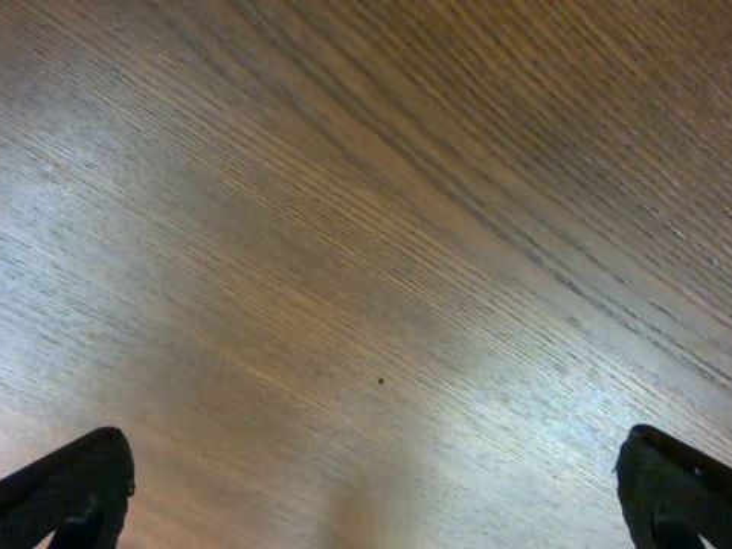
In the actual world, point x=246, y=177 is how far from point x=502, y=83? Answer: Close to 8.4 centimeters.
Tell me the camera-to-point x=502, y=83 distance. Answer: Estimated at 13.4 centimeters.
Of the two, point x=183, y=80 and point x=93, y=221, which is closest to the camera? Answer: Pretty sure it's point x=183, y=80.
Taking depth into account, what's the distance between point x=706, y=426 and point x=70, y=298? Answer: 25.7 centimeters or so.
